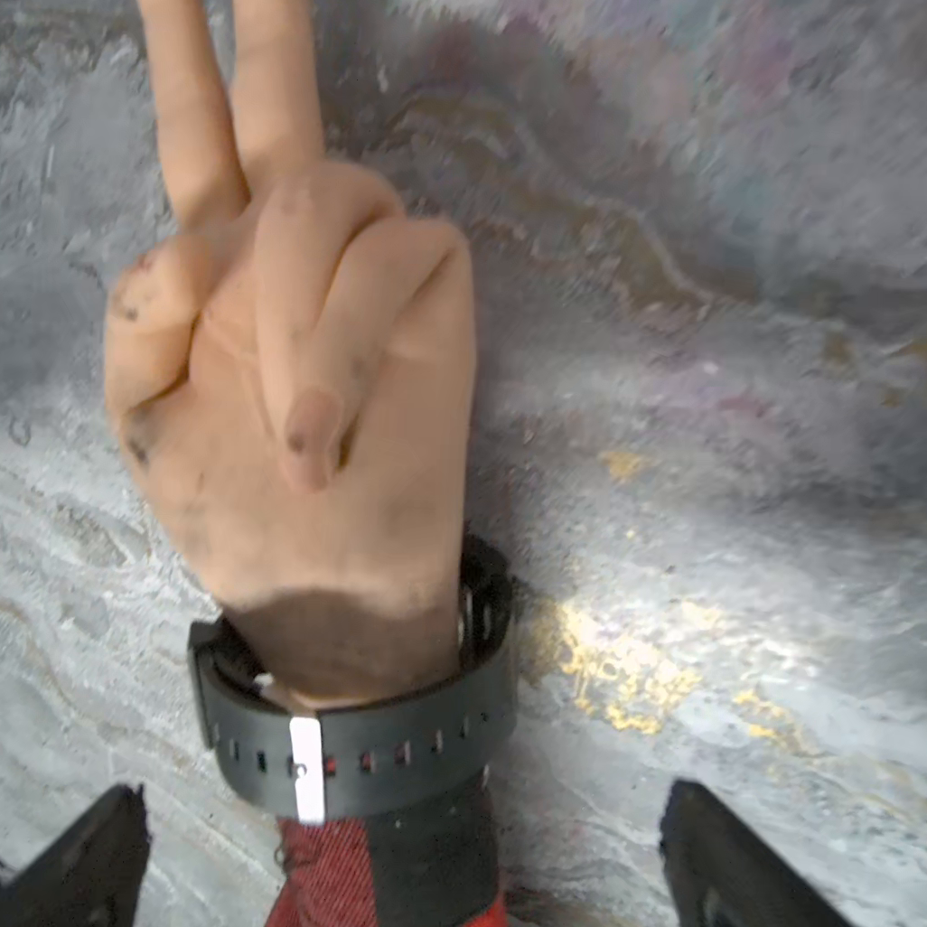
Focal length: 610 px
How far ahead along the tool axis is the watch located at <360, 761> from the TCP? Roughly 2.4 centimeters.
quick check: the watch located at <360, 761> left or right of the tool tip Left.
